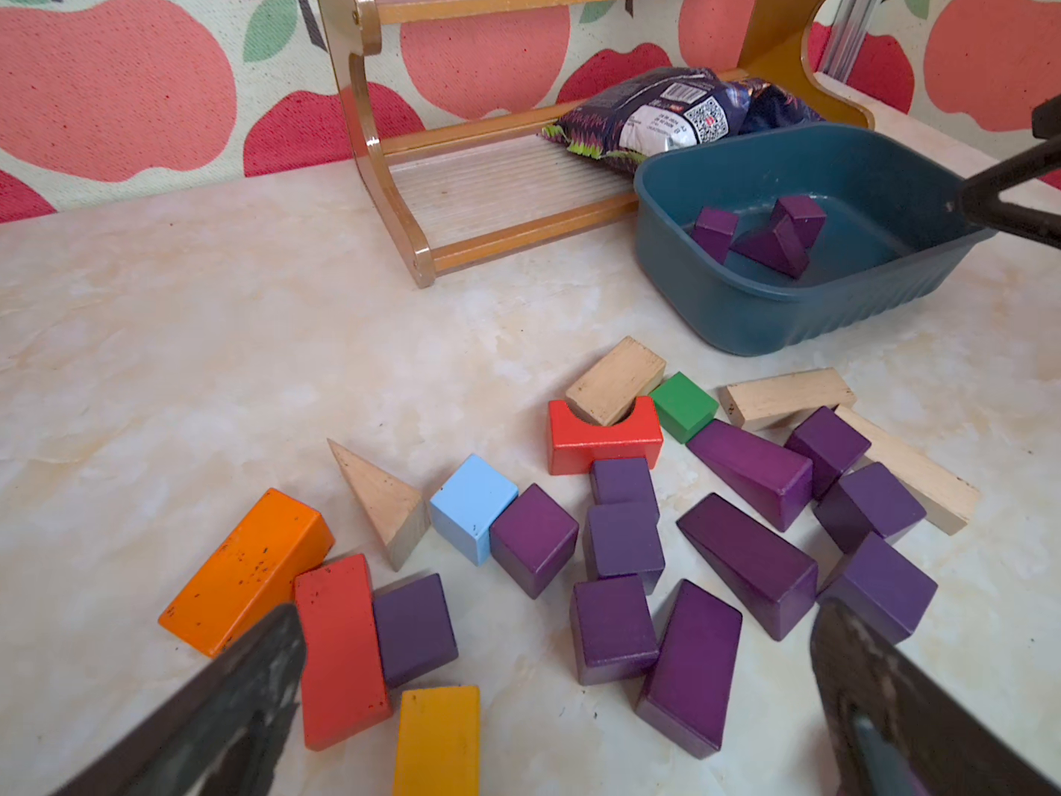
Query: Making a collage where they overlap and the real depth order is kept, which of the red block at (583, 443) or the barcode at (682, 92) goes behind?
A. the red block
B. the barcode
Result: B
Query: If you rotated this photo by 180 degrees, would the barcode at (682, 92) be the higher of the two, compared with the red block at (583, 443)?
A. no
B. yes
Result: A
